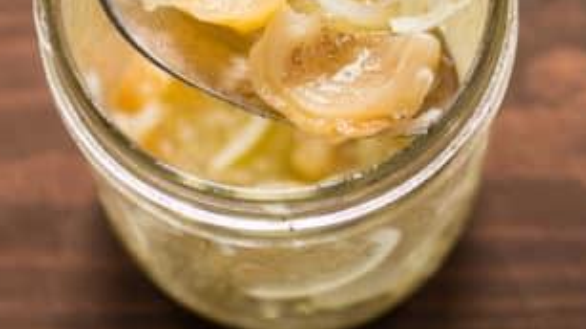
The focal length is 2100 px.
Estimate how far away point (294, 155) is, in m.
0.38
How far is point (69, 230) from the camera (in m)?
0.43
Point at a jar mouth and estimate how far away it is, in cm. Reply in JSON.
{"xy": [340, 186], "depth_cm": 33.5}
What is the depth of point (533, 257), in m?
0.42
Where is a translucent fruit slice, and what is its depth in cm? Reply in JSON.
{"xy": [340, 75], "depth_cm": 36.2}
